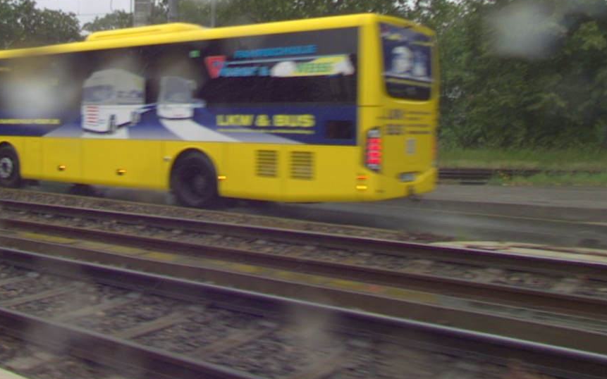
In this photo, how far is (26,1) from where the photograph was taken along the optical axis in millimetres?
57843

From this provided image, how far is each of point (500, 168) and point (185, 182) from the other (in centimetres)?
494

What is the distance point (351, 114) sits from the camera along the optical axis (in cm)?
1045

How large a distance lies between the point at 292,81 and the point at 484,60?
272cm

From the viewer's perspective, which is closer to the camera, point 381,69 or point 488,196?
point 381,69

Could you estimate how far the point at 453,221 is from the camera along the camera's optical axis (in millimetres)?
10020

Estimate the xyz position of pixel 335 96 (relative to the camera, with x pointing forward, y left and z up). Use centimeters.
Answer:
(1064, -45, 132)

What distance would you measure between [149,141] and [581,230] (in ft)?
22.6

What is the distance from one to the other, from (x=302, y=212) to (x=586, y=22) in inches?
917

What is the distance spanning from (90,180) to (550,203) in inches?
344

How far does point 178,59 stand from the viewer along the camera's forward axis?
11954 millimetres

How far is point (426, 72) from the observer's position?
9900 millimetres

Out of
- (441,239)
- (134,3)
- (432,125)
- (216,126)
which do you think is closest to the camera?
(441,239)

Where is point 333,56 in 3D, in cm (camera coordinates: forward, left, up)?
(1039, -42, 188)

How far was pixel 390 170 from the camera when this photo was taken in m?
10.2

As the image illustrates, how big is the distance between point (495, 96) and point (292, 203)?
3.39m

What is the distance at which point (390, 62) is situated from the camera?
1010 cm

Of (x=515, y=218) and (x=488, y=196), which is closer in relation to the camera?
(x=488, y=196)

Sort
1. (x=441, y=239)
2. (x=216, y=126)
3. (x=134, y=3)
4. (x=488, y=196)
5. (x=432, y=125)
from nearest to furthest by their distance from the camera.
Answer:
(x=441, y=239), (x=432, y=125), (x=488, y=196), (x=216, y=126), (x=134, y=3)

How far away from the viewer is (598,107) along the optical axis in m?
31.1

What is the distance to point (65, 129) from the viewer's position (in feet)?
44.1

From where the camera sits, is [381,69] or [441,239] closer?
[441,239]

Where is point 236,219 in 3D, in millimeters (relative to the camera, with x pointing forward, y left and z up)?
(10538, 997, -435)
